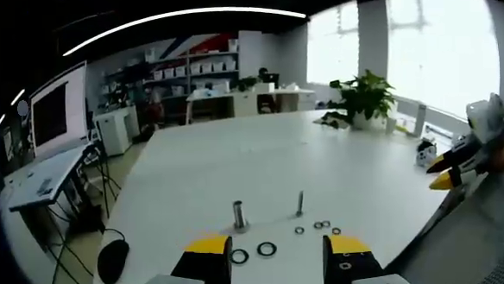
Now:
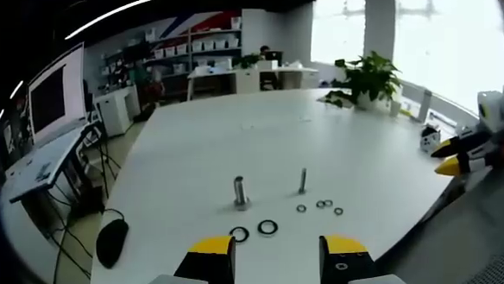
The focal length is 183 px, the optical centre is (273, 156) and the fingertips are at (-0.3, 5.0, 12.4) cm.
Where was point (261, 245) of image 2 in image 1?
[261, 267]
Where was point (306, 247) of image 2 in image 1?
[305, 267]
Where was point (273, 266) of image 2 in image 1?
out of view
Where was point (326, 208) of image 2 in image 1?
[324, 229]
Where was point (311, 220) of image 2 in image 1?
[309, 241]
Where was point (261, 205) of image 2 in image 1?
[259, 228]
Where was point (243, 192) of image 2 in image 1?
[242, 215]
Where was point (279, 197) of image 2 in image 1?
[277, 219]
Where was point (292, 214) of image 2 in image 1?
[291, 236]
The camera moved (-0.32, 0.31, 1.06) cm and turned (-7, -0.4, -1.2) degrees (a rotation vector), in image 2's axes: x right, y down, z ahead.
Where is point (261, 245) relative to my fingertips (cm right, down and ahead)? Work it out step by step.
In image 1: (261, 267)
Lens distortion: too large to triangulate
Depth by eye ~ 27.7 cm
Right of the camera ~ -2.0 cm
Down from the camera ~ 14.7 cm
From the fingertips = (right, down, depth) - fingertips = (-2.0, 14.7, 27.7) - (-0.3, 5.0, 12.4) = (-1.7, 9.7, 15.3) cm
Would closing now pinch that exact spot? no
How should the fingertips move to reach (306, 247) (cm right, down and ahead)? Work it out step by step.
In image 1: (305, 267)
Lens distortion: too large to triangulate
Depth by eye ~ 27.4 cm
Right of the camera ~ 5.5 cm
Down from the camera ~ 15.1 cm
From the fingertips = (right, down, depth) - fingertips = (5.5, 15.1, 27.4) - (-0.3, 5.0, 12.4) = (5.8, 10.1, 15.0) cm
Would closing now pinch that exact spot? no
